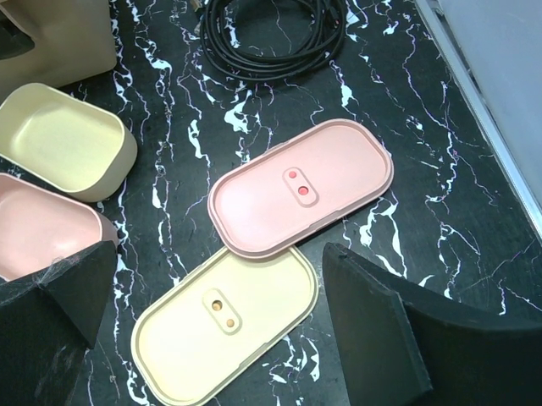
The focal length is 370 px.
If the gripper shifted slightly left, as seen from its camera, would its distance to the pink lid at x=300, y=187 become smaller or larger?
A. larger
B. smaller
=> A.
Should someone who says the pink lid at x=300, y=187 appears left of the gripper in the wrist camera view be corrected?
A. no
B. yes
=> B.
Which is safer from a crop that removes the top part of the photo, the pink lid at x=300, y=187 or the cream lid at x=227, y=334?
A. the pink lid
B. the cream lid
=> B.
